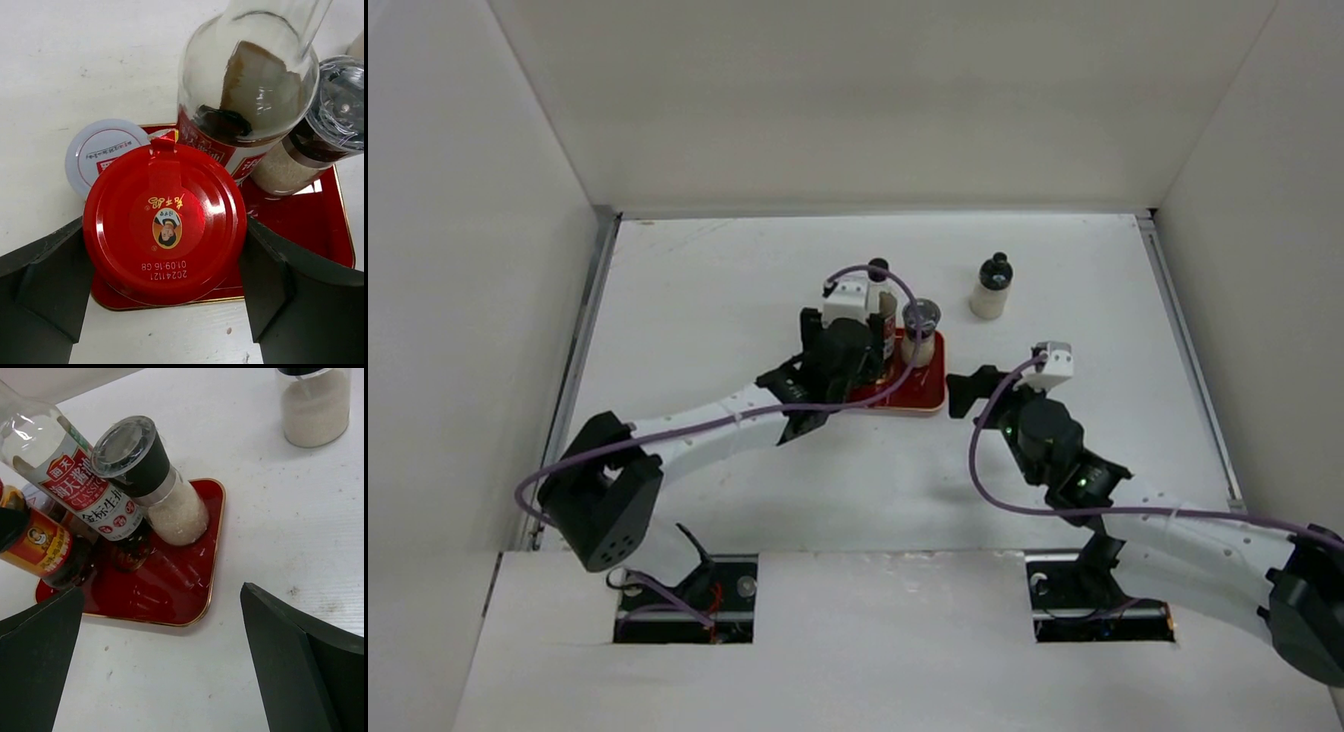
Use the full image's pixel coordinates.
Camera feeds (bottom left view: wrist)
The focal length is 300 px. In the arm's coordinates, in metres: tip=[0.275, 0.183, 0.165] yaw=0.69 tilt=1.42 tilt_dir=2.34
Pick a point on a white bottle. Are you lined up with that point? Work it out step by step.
White bottle: pixel (314, 406)
Going straight down, the gripper lands at: (241, 649)
Error right in the image ≈ 0.112 m
Error up in the image ≈ 0.194 m
Image right, in the arm's axes = (cos(yaw), sin(yaw)) = (cos(0.69), sin(0.69)) = (0.771, 0.637)
Image up, in the arm's axes = (-sin(yaw), cos(yaw)) = (-0.637, 0.771)
Move = error right × image right + error up × image up = 0.112 × (0.771, 0.637) + 0.194 × (-0.637, 0.771) = (-0.037, 0.221) m
Target = tip + move = (0.275, 0.183) + (-0.037, 0.221) = (0.238, 0.404) m
Distance to move = √((-0.037)² + 0.221²) = 0.224 m
Lined up (within 0.02 m)? 0.224 ≥ 0.02, so no
